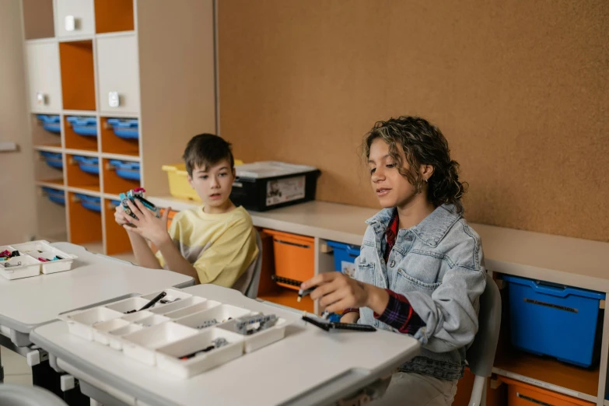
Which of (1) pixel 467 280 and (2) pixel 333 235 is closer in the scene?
(1) pixel 467 280

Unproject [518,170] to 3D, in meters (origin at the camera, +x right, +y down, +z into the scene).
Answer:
(0.83, -0.12, 2.25)

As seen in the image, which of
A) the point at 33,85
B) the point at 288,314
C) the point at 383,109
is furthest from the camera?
the point at 33,85

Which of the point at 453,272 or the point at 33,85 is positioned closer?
the point at 453,272

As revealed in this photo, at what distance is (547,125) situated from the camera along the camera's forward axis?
2162mm

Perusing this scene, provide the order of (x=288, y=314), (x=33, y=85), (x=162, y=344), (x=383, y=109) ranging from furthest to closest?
(x=33, y=85), (x=383, y=109), (x=288, y=314), (x=162, y=344)

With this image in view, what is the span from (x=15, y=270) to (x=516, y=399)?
5.12 ft

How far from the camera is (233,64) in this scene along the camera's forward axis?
3158 mm

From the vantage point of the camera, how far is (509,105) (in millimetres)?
2238

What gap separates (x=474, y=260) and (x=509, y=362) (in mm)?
713

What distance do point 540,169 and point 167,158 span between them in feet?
5.86

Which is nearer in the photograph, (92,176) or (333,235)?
(333,235)

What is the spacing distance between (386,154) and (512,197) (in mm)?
986

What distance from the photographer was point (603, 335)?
164 centimetres

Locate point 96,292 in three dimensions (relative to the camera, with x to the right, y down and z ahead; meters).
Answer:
(-0.53, 0.23, 1.48)

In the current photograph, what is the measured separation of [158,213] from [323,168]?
1195mm

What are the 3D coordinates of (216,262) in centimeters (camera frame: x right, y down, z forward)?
(-29, 20, 193)

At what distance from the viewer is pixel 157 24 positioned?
113 inches

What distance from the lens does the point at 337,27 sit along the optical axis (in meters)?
2.72

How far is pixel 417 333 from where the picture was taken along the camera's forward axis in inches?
49.1

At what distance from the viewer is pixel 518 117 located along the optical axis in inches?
87.5

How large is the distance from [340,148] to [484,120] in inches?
28.7

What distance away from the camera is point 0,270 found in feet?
5.29
